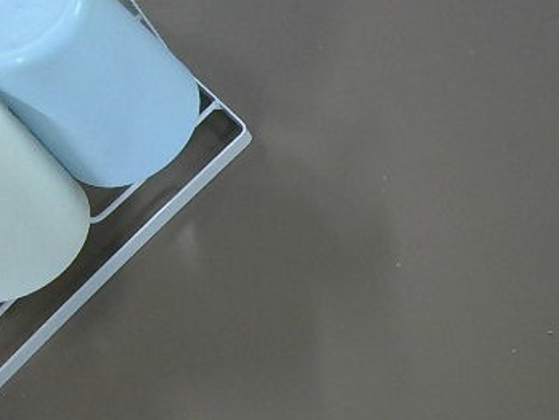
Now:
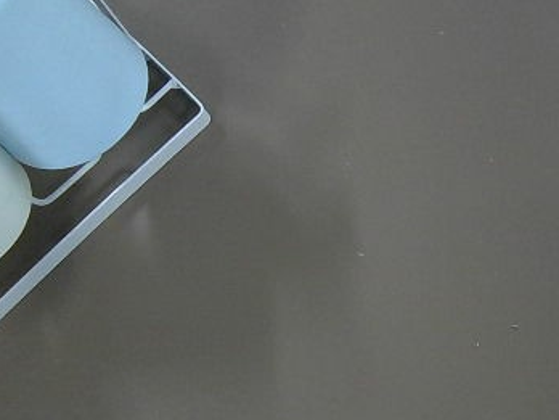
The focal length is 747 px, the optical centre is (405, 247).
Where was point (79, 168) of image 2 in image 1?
[129, 186]
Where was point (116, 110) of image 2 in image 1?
[170, 131]
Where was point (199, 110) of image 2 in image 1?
[242, 129]
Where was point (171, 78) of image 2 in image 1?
[214, 99]
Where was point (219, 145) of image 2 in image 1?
[260, 162]
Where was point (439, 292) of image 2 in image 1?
[475, 299]
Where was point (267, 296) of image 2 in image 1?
[310, 307]
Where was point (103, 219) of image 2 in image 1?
[151, 235]
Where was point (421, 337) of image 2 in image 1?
[459, 343]
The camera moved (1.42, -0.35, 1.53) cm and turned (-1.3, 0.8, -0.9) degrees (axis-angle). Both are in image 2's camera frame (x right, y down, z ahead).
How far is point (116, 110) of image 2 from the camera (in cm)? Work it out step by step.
Match in image 1: (170, 131)
Lens distortion: small
Corrected for the turn = (170, 131) rotated by (1.3, -0.8, 0.9) degrees = (160, 109)
Disparity in x = 160 - 116 = 44 px
Pixels from centre = 160 - 405 = -245 px
Depth = (focal length · move right - pixels from centre · move ahead) / disparity = (747 · 1.42 - (-245) · 1.53) / 44 = (1060.74 - (-374.85)) / 44 = 1435.59 / 44 = 32.6 cm
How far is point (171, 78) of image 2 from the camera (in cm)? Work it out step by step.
Match in image 1: (214, 99)
Lens distortion: small
Corrected for the turn = (214, 99) rotated by (1.3, -0.8, 0.9) degrees = (204, 78)
Disparity in x = 204 - 171 = 33 px
Pixels from centre = 204 - 405 = -201 px
Depth = (focal length · move right - pixels from centre · move ahead) / disparity = (747 · 1.42 - (-201) · 1.53) / 33 = (1060.74 - (-307.53)) / 33 = 1368.27 / 33 = 41.5 cm
